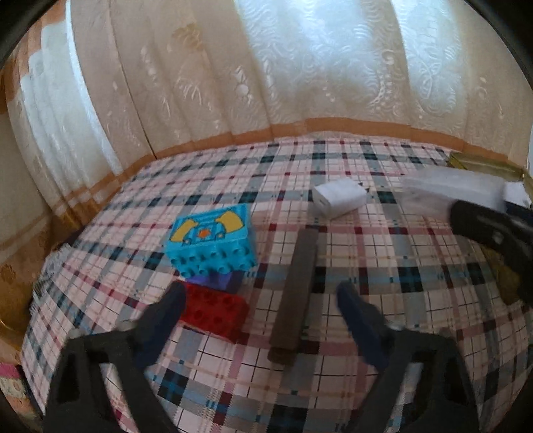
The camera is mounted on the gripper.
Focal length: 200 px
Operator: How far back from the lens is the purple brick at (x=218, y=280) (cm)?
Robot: 14.8cm
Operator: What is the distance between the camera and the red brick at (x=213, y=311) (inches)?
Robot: 5.0in
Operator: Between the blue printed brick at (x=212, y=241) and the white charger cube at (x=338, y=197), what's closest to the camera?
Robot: the blue printed brick
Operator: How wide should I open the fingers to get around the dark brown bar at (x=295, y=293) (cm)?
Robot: 1.8cm
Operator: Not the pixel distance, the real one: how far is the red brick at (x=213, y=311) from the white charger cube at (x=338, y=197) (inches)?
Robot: 5.9in
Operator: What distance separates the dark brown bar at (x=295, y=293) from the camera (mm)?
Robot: 123mm
